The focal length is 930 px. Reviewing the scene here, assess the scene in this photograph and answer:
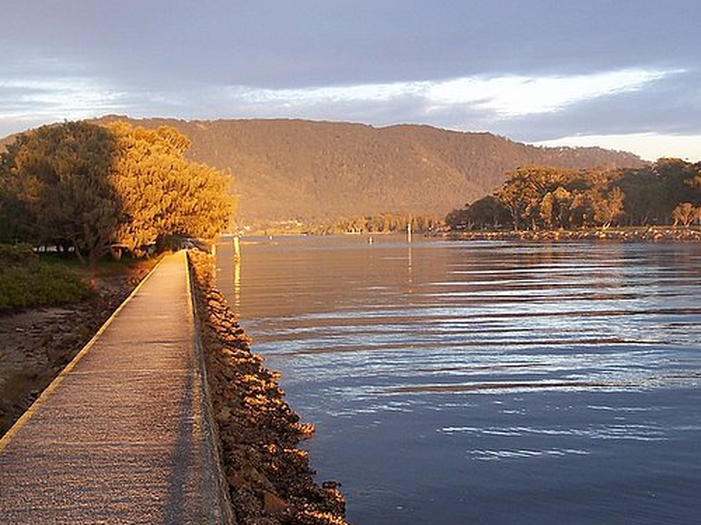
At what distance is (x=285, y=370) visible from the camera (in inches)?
686

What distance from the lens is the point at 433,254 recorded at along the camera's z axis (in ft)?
254

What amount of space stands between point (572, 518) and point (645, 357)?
945cm

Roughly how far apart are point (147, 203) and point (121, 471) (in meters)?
38.1

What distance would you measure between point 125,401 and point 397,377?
7.34 m

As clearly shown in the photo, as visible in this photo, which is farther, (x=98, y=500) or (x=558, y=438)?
(x=558, y=438)

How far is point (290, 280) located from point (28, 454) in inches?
1488

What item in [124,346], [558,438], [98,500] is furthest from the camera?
[124,346]

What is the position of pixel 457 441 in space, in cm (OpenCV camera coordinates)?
(132, 221, 1141)

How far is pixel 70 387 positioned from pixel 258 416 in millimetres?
2583

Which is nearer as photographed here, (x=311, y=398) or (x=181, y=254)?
(x=311, y=398)

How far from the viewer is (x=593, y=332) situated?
2136 centimetres

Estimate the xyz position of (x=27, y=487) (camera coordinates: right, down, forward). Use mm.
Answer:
(-2243, 1568, 6518)

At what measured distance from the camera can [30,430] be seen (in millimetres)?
8222

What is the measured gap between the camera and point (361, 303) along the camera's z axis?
3128 cm

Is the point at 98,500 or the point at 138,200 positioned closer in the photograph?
the point at 98,500

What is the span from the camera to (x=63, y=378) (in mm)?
10863

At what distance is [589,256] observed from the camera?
215ft

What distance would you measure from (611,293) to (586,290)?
165cm

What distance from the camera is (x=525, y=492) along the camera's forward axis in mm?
9410

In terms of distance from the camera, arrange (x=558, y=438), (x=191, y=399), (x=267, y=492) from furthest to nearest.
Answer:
1. (x=558, y=438)
2. (x=191, y=399)
3. (x=267, y=492)

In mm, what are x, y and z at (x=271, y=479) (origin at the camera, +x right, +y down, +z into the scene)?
(-756, 2078, 8905)

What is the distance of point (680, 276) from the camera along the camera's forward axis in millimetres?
40690
